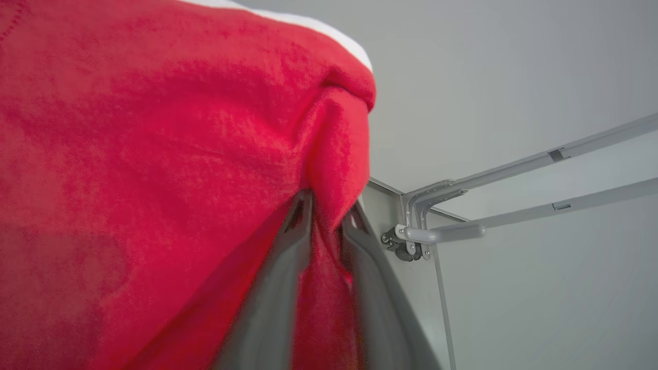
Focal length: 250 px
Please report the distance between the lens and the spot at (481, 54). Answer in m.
I'd say 0.424 m.
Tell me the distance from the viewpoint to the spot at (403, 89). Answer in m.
It's roughly 0.505 m from the lens.
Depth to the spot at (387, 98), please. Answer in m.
I'd estimate 0.526 m.
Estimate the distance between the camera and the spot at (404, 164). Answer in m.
The depth is 0.724 m.
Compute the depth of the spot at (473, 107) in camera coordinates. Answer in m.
It's roughly 0.510 m from the lens.
